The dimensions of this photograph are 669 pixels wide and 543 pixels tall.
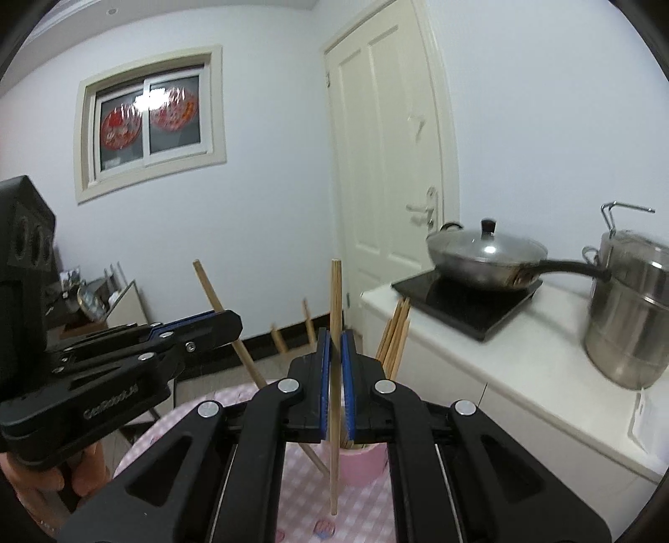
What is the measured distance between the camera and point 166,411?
101.8 centimetres

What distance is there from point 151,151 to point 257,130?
2.275 feet

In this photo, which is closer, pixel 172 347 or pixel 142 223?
pixel 172 347

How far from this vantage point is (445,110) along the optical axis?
2.475ft

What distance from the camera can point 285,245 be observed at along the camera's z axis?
1652 mm

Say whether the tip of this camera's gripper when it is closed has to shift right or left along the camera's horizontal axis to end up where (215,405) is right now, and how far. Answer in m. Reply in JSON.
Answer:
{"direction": "left", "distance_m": 0.037}

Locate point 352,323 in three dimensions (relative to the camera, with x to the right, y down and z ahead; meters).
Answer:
(0.145, 0.385, 1.900)

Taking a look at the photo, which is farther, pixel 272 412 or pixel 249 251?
pixel 249 251

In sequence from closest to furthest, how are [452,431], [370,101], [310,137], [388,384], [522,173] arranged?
[452,431] → [388,384] → [522,173] → [370,101] → [310,137]

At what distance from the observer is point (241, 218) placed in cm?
148.0

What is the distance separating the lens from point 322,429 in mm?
67

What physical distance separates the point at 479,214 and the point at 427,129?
40.1cm

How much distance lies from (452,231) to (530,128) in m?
0.430

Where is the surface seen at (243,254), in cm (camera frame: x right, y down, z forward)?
(-55.5, -11.3, 154.2)

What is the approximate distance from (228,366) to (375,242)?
1245mm

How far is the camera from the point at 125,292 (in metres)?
1.009

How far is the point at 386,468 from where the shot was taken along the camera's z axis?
0.280 m

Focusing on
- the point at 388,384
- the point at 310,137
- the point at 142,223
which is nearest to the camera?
the point at 388,384

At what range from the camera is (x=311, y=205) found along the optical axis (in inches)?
65.04

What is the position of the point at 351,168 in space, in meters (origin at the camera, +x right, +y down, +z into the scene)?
(0.111, -0.609, 1.423)

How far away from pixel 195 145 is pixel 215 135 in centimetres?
15.7

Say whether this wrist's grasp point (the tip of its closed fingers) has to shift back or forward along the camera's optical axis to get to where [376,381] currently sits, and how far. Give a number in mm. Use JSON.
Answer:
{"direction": "back", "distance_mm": 43}

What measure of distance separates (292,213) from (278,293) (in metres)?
0.540

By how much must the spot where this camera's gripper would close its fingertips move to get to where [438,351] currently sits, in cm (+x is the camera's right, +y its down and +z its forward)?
(19.9, 11.3, 31.6)

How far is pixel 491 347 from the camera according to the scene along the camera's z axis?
0.402m

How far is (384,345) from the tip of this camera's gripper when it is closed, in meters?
0.177
